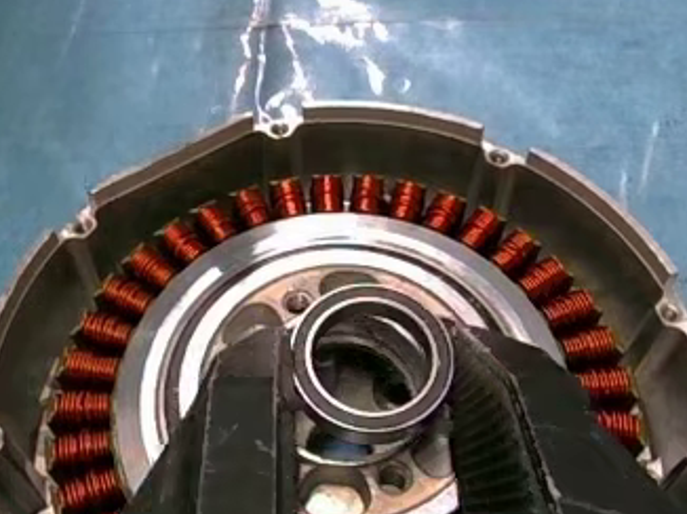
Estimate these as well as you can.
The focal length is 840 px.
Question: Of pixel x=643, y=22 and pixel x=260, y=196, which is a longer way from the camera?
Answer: pixel x=643, y=22

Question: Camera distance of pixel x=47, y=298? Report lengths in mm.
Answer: 115

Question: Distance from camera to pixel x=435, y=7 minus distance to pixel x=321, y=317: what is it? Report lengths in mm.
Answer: 99

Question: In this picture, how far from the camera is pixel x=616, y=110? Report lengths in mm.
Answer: 187

